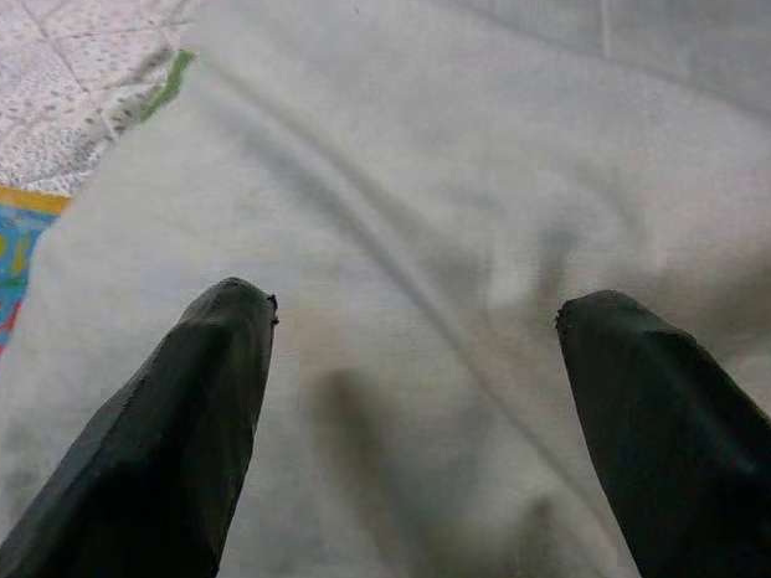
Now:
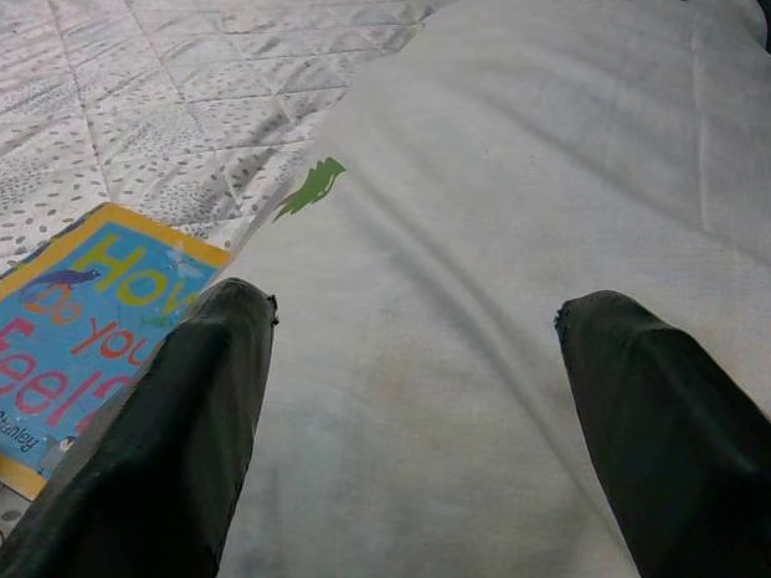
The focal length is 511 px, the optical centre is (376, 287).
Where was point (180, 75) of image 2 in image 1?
[40, 9]
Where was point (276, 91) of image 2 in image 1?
[159, 23]
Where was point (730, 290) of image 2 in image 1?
[642, 117]
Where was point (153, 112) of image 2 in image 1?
[9, 52]
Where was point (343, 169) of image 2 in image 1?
[191, 56]
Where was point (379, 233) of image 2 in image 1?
[232, 120]
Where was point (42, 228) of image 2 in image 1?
out of view
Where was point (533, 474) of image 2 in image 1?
[424, 371]
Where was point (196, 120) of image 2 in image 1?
[64, 59]
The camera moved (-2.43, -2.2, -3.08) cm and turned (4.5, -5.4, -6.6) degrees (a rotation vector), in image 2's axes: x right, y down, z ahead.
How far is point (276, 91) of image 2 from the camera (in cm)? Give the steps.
Same point in image 1: (159, 23)
Lens distortion: small
Corrected for the turn = (159, 23) rotated by (-4.5, 5.4, 6.6) degrees = (247, 60)
Shift in y = 60 − 91 = -31 px
Pixels from centre = 60 − 287 = -227 px
Depth = (focal length × move down − pixels from centre × move ahead) / shift = (511 × (-2.2) − (-227) × (-3.08)) / (-31) = (-1124.2 − 699.16) / (-31) = -1823.36 / (-31) = 58.8 cm
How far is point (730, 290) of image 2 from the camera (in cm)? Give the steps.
Same point in image 1: (642, 117)
Lens distortion: small
Corrected for the turn = (642, 117) rotated by (-4.5, 5.4, 6.6) degrees = (717, 187)
Shift in y = 187 − 290 = -103 px
Pixels from centre = 187 − 287 = -100 px
Depth = (focal length × move down − pixels from centre × move ahead) / shift = (511 × (-2.2) − (-100) × (-3.08)) / (-103) = (-1124.2 − 308) / (-103) = -1432.2 / (-103) = 13.9 cm
